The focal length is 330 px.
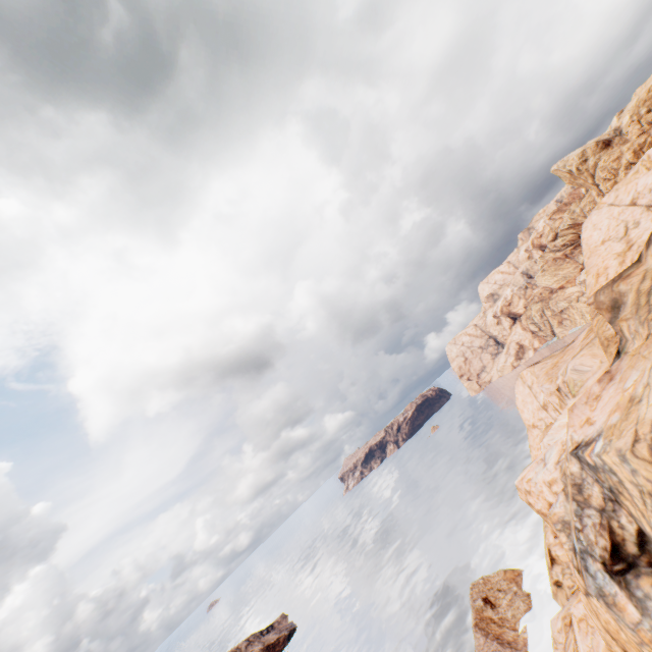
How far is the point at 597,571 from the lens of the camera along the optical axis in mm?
11469

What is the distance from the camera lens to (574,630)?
2314cm

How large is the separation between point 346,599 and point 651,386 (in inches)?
3773

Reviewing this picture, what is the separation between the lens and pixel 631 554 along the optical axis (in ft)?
35.3

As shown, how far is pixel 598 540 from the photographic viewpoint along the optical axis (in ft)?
38.3

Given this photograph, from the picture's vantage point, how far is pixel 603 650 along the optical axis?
19484 mm

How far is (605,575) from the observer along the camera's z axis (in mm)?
11195

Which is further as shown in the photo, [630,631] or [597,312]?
[597,312]

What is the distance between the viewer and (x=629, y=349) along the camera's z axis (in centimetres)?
1923

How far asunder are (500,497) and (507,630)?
97.3ft

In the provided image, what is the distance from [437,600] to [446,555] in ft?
33.6

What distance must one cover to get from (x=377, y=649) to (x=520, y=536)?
3042cm

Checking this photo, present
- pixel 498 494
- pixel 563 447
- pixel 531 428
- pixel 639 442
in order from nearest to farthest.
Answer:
pixel 639 442, pixel 563 447, pixel 531 428, pixel 498 494

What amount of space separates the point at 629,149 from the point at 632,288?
9039 cm

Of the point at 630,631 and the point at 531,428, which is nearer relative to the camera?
the point at 630,631

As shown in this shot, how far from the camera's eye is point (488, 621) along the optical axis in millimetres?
39531

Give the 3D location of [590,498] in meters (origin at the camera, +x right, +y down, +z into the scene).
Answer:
(9.72, 6.35, 11.99)

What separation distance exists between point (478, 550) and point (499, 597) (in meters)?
14.1

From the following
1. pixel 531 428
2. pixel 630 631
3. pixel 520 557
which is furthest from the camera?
pixel 520 557

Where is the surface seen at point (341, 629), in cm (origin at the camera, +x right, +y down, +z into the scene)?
(336, 6444, 6931)

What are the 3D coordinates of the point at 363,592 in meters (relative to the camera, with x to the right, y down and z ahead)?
(8.68, 62.21, 76.12)

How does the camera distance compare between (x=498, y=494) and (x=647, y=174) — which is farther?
(x=498, y=494)

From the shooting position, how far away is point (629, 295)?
66.0 ft
